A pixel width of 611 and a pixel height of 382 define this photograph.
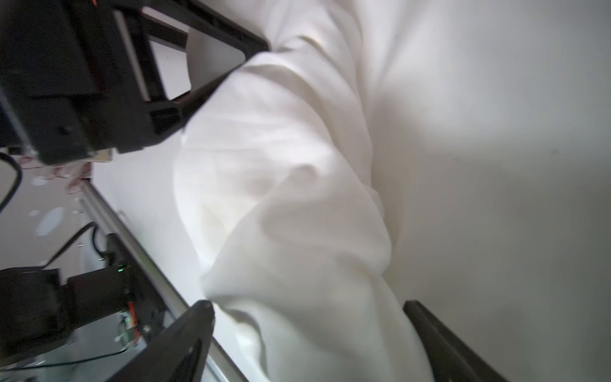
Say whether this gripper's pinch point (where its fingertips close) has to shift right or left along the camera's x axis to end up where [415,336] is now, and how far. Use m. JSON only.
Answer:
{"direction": "right", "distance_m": 0.038}

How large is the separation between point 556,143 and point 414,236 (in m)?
0.064

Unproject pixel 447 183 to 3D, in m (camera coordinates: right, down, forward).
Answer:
(0.069, -0.003, 0.104)

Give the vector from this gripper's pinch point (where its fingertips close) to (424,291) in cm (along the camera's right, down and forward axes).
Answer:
(6.2, -0.1, 1.7)

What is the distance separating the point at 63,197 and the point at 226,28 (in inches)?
23.78

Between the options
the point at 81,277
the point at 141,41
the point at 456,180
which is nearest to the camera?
the point at 141,41

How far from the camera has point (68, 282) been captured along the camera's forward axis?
266 mm

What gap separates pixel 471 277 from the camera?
0.101m

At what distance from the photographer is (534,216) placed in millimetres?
89

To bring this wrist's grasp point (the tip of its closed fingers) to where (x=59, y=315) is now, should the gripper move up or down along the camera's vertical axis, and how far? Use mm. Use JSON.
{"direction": "down", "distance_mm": 87}

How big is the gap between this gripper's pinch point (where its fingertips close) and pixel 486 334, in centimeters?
8.5

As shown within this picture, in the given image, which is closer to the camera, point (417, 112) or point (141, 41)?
point (141, 41)

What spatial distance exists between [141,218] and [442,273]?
35.7 cm

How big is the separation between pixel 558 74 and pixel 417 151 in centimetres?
5.4

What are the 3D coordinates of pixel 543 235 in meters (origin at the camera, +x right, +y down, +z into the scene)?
(0.098, 0.018, 0.088)

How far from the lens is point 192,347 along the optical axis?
0.273 ft

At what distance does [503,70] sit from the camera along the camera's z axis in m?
0.091

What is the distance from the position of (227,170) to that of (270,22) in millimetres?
82

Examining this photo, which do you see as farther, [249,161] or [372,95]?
[372,95]

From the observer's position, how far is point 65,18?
0.061m

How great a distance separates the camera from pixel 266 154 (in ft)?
0.270

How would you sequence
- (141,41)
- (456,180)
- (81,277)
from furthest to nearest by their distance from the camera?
(81,277)
(456,180)
(141,41)

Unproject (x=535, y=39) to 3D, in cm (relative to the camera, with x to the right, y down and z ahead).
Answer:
(9.2, -5.6, 8.5)

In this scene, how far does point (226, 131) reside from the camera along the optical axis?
0.085 metres

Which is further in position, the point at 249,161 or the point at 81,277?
the point at 81,277

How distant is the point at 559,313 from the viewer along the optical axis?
0.086 meters

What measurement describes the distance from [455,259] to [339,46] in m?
0.109
